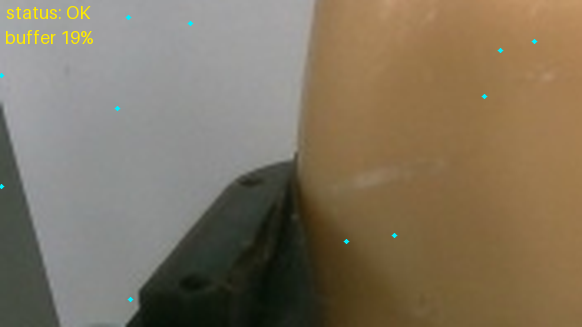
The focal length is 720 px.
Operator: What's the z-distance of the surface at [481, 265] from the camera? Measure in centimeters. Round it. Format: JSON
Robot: {"answer_cm": 7}
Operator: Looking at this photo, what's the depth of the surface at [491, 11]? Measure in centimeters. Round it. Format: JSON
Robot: {"answer_cm": 7}
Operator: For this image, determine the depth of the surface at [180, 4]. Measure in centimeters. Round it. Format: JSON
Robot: {"answer_cm": 15}
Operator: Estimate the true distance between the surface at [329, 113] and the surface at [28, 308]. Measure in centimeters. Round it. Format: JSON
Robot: {"answer_cm": 18}
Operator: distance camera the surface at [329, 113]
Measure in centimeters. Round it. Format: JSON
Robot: {"answer_cm": 8}
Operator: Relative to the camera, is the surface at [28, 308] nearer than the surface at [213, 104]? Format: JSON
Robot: {"answer": false}
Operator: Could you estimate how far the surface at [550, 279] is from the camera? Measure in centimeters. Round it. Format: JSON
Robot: {"answer_cm": 7}
